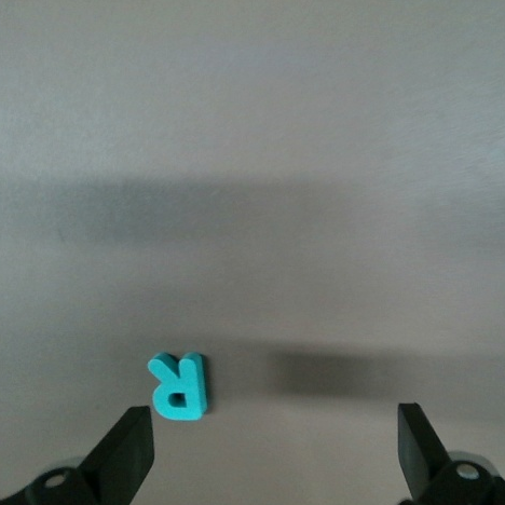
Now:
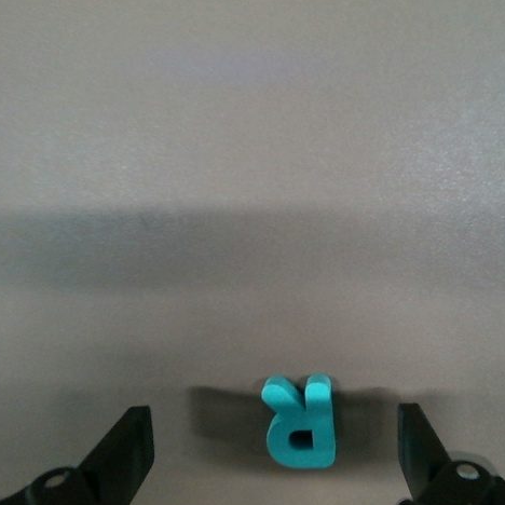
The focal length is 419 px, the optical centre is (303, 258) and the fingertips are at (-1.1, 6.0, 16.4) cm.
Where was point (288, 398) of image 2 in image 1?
[167, 370]
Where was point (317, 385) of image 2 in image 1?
[187, 361]
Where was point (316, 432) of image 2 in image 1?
[188, 394]
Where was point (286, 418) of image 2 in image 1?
[165, 383]
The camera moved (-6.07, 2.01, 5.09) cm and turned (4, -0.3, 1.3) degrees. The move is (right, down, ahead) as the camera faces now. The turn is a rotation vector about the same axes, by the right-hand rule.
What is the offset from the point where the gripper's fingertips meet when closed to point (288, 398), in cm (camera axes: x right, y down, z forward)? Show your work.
In image 1: (167, 370)
Lens distortion: small
Corrected for the turn = (167, 370) rotated by (-4, 0.3, -1.3) degrees = (169, 405)
Disparity in x = 169 - 288 = -119 px
Pixels from centre = 169 - 303 = -134 px
Depth = (focal length * move right - pixels from centre * move ahead) / disparity = (419 * (-6.07) - (-134) * 5.09) / (-119) = (-2543.33 - (-682.06)) / (-119) = -1861.27 / (-119) = 15.6 cm
Right of the camera = (x - centre x) * depth / focal length = (288 - 303) * 15.6 / 419 = -0.6 cm
Down from the camera = (y - centre y) * depth / focal length = (398 - 258) * 15.6 / 419 = 5.2 cm
From the fingertips = (right, down, depth) - fingertips = (-0.6, 5.2, 15.6) - (-1.1, 6.0, 16.4) = (0.5, -0.8, -0.8) cm
Between the fingers? yes
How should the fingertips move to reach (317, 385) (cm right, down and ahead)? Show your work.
In image 1: (187, 361)
Lens distortion: small
Corrected for the turn = (187, 361) rotated by (-4, 0.3, -1.3) degrees = (190, 395)
Disparity in x = 190 - 317 = -127 px
Pixels from centre = 190 - 303 = -113 px
Depth = (focal length * move right - pixels from centre * move ahead) / disparity = (419 * (-6.07) - (-113) * 5.09) / (-127) = (-2543.33 - (-575.17)) / (-127) = -1968.16 / (-127) = 15.5 cm
Right of the camera = (x - centre x) * depth / focal length = (317 - 303) * 15.5 / 419 = 0.5 cm
Down from the camera = (y - centre y) * depth / focal length = (385 - 258) * 15.5 / 419 = 4.7 cm
From the fingertips = (right, down, depth) - fingertips = (0.5, 4.7, 15.5) - (-1.1, 6.0, 16.4) = (1.6, -1.3, -0.9) cm
Between the fingers? maybe
